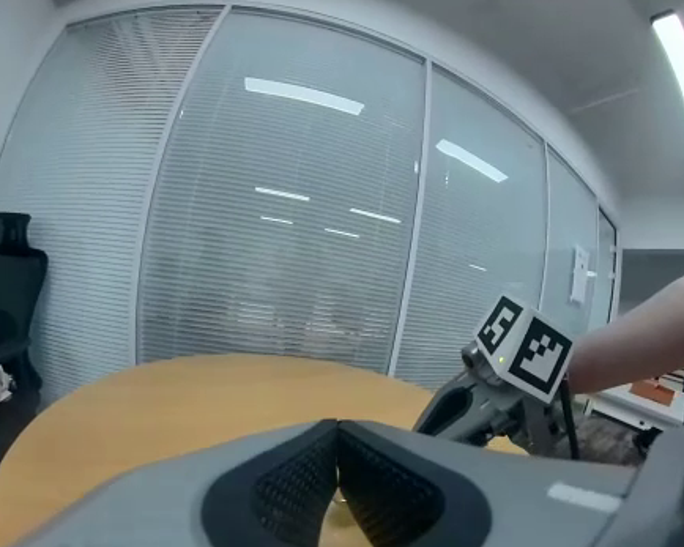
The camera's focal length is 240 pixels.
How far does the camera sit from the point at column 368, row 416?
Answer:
49.5 cm
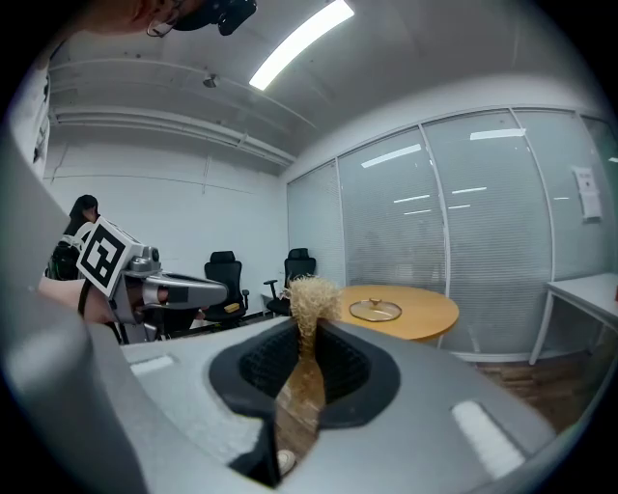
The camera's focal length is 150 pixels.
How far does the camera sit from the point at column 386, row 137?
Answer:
137.5 cm
